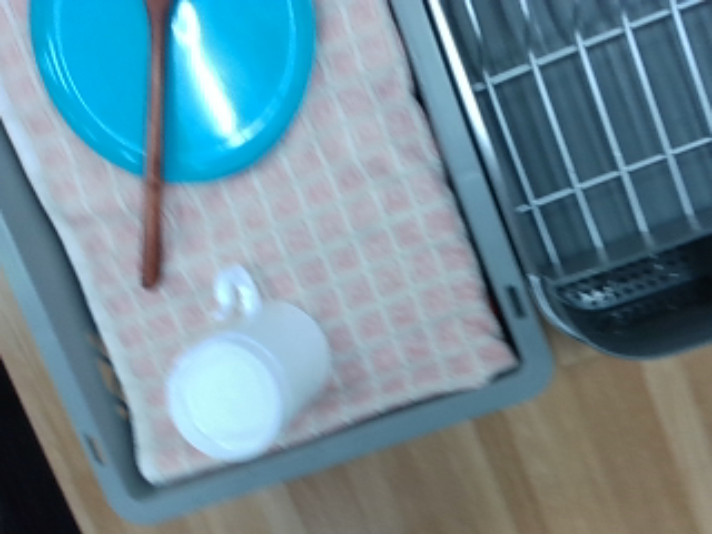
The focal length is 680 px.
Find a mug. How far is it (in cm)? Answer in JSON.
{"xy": [239, 388], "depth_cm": 36.1}
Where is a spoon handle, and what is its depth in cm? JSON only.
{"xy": [154, 161], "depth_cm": 41.6}
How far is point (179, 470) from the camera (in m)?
0.45
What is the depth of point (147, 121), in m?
0.42
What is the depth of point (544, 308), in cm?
39.2
